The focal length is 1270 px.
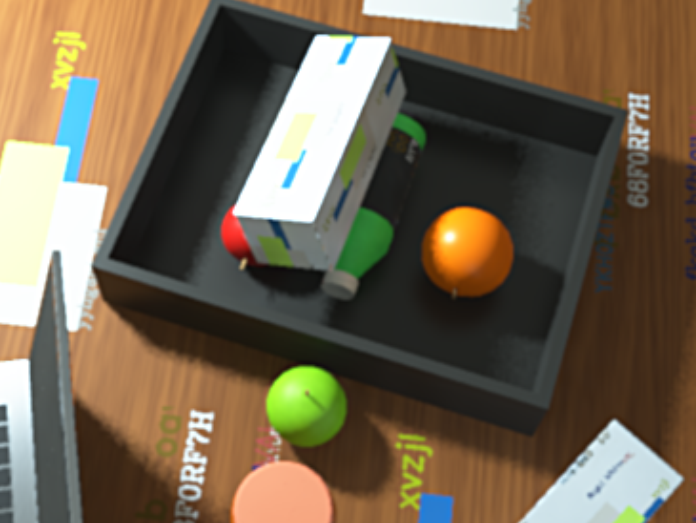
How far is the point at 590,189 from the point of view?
1.180 meters

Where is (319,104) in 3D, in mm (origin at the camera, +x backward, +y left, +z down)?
(-1096, 25, -135)

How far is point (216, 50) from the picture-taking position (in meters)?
1.232

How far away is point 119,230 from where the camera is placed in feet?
3.568

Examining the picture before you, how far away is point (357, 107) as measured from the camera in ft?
3.546

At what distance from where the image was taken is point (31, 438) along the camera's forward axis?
1070 millimetres

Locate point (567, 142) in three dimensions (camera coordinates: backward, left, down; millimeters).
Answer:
(-1215, -208, -113)

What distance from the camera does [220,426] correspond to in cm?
109.4

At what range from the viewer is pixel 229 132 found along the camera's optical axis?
1.217m

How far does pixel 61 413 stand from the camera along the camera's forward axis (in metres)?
0.878

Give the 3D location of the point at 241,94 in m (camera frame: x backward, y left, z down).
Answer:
(-1.236, 0.104, -0.162)

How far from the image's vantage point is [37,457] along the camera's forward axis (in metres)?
1.028
